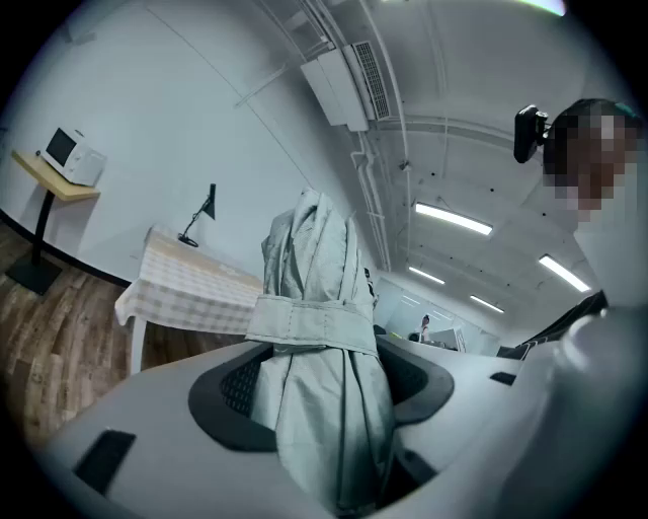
Find the distance between the surface at (286,292) and the camera. [meters]
0.10

Find the distance between the surface at (204,273) and the camera. [meters]
0.76

Find the distance between the surface at (394,230) and the camera. [meters]
4.29

Find the distance between the surface at (406,164) and the camera. [meters]
1.65

Find the distance between the surface at (212,316) and the camera. [meters]
0.62

Find the distance between the surface at (359,164) and the camera. [meters]
2.11

What depth would a depth sensor at the camera report for the surface at (448,195) (meters)?
2.36

